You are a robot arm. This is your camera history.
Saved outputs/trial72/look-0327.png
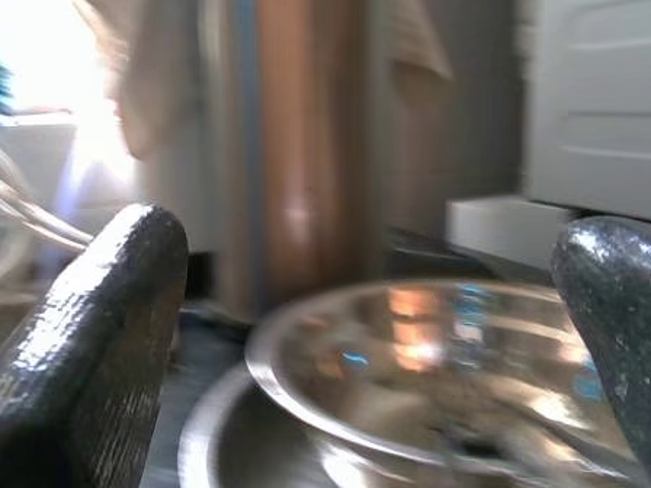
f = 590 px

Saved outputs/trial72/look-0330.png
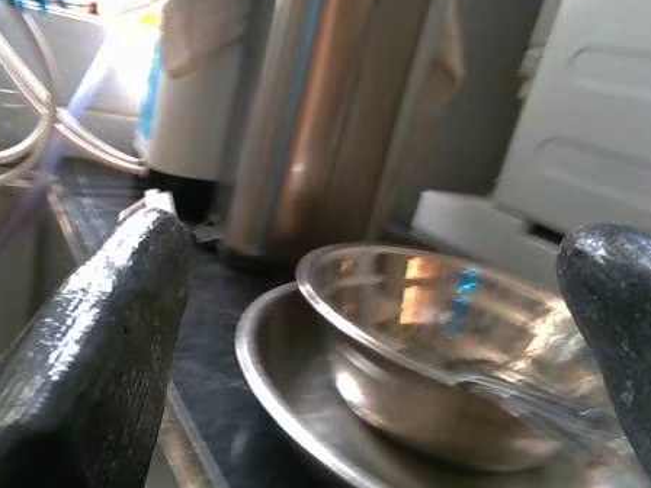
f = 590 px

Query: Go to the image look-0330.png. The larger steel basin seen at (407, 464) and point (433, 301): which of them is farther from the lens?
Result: point (433, 301)
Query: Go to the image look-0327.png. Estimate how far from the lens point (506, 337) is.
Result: It's 24.6 cm away.
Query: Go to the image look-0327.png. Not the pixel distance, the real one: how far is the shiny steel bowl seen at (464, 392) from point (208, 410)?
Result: Straight line: 10.5 cm.
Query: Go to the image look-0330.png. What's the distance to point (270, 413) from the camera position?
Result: Point (270, 413) sits about 18.0 cm away.
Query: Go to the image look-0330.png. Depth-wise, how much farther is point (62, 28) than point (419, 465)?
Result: Roughly 24.9 cm.
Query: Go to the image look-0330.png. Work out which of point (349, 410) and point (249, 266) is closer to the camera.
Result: Looks like point (349, 410).
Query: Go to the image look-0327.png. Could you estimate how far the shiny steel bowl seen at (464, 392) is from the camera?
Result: Estimated at 23.7 cm.
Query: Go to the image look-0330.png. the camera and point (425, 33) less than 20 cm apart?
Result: No.
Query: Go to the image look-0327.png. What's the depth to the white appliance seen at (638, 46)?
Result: About 44.2 cm from the camera.
